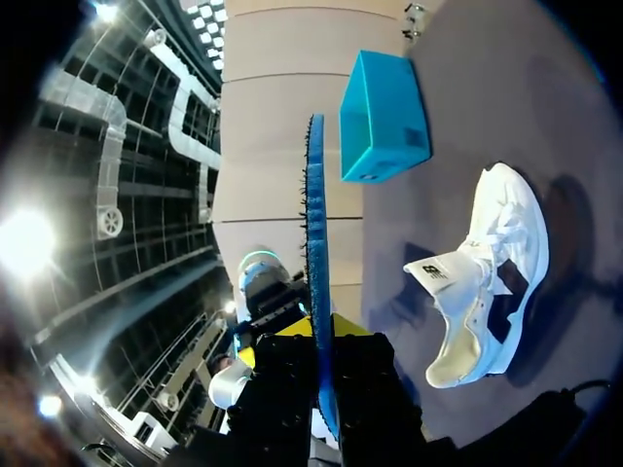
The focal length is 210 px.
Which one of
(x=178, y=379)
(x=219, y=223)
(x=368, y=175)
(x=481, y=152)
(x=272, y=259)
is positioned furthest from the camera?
(x=178, y=379)

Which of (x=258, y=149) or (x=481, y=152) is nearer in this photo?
(x=481, y=152)

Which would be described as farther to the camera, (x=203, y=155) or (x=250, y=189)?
(x=203, y=155)

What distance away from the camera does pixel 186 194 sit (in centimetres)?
448.2

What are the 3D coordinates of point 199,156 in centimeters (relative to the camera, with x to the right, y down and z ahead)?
(-348.8, -229.8, 455.2)

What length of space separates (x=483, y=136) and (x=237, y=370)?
0.760 m

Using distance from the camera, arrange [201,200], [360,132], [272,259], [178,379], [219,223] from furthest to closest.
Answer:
[201,200] > [178,379] > [219,223] > [360,132] > [272,259]

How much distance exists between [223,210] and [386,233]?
1.512m

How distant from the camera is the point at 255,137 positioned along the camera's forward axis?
168.0cm

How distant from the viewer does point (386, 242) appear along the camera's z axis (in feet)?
2.249

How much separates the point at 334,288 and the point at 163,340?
4.489 meters

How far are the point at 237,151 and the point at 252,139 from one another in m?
0.191

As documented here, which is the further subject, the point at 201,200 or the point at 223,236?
the point at 201,200

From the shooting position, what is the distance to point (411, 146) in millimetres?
371

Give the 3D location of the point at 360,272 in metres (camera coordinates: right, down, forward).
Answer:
(0.359, 0.342, 2.042)

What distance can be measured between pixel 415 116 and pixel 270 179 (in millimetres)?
1551

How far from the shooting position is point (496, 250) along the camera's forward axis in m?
0.155

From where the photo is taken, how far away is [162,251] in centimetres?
374.4

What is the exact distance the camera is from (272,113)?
1595mm

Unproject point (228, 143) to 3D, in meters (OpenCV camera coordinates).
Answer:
(-0.940, -0.928, 1.672)

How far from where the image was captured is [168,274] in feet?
13.046

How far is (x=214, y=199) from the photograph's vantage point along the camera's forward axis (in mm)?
1667

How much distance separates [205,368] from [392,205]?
22.263 ft
